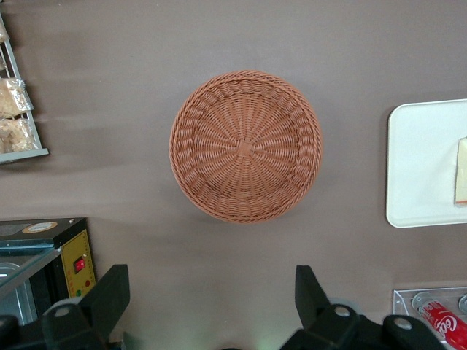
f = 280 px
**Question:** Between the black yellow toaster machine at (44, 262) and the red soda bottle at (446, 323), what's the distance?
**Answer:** 78.8cm

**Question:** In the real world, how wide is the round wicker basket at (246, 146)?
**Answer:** 28.9cm

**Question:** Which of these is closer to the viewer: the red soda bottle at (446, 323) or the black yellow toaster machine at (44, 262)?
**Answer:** The black yellow toaster machine

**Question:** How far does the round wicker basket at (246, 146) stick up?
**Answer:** 5.9cm

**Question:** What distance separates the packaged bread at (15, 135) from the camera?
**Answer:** 55.6cm

